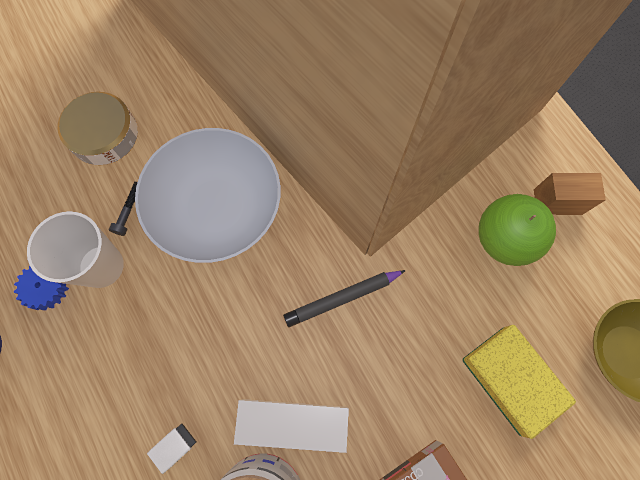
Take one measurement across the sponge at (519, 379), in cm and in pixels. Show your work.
Real size ≈ 6.6 cm
Edge pixels: (494, 401), (543, 361)
Apparent size = √((543 - 494)² + (401 - 361)²) = 63 px
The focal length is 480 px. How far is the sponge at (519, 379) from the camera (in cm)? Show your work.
Distance = focal length × real size / apparent size = 480 × 6.6 / 63 = 50.3 cm
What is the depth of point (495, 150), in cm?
59.6
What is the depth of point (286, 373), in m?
0.518
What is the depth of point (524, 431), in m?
0.478
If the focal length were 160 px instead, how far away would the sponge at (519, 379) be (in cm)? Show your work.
Distance = focal length × real size / apparent size = 160 × 6.6 / 63 = 16.8 cm
